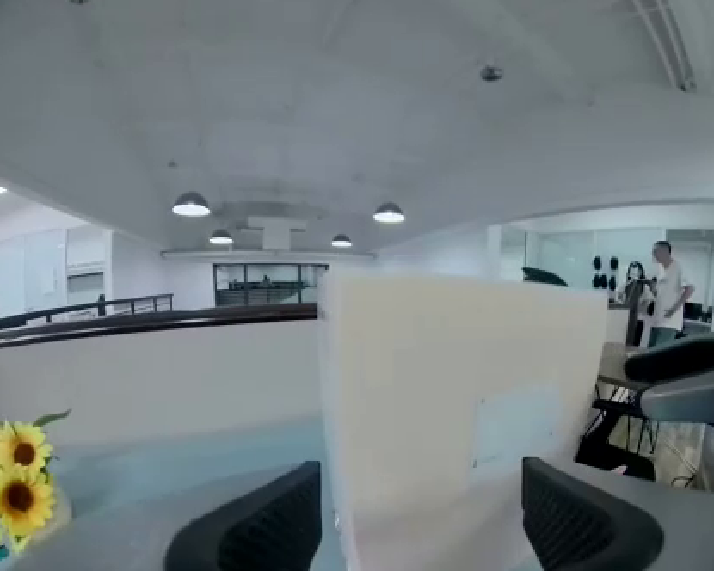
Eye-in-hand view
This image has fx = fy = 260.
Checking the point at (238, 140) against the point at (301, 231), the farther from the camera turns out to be the point at (301, 231).
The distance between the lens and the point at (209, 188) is 5.38m.
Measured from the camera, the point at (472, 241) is 4.63m away.
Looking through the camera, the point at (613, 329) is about 1.33m away.
